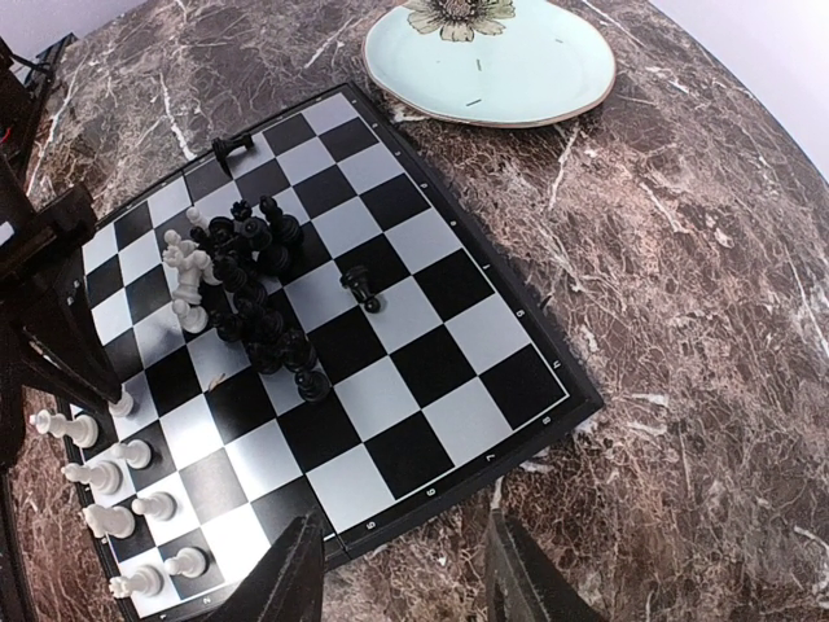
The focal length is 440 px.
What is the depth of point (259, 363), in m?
0.212
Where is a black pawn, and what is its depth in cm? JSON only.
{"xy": [312, 382], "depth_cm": 20.8}
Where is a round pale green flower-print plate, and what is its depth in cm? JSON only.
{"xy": [501, 64], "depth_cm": 30.7}
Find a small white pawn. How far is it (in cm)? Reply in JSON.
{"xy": [188, 564], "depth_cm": 17.6}
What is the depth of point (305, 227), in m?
0.250
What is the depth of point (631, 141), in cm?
27.8
